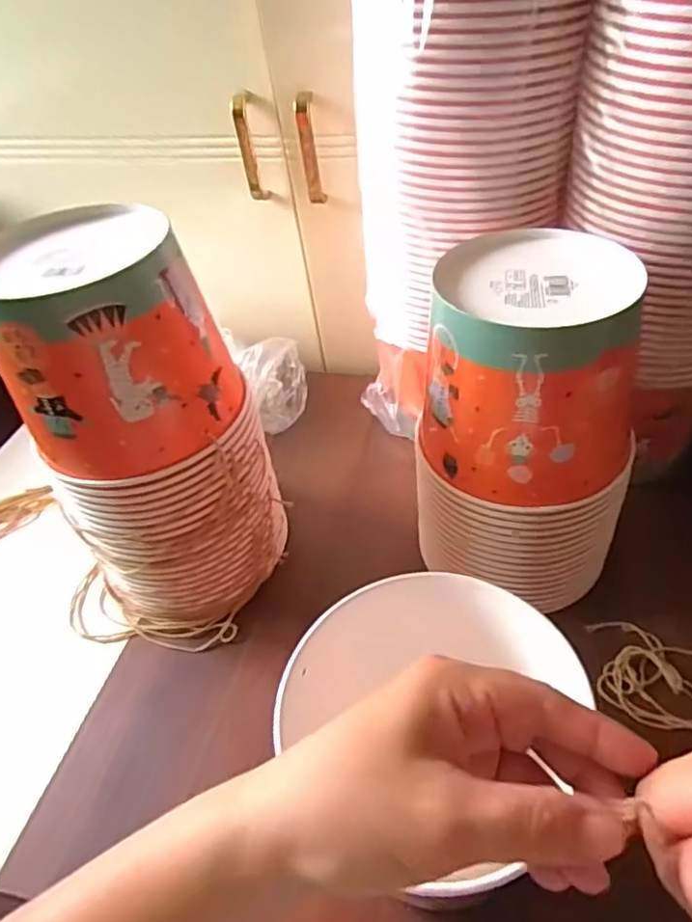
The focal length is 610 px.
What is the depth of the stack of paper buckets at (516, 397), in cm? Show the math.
Endpoints: (586, 232), (545, 613)
Real span ≈ 29.0 cm
Span in pixels = √((586 − 545)² + (613 − 232)²) = 383 px
Depth = focal length × real span / span in pixels = 610 × 29.0 / 383 = 46.2 cm
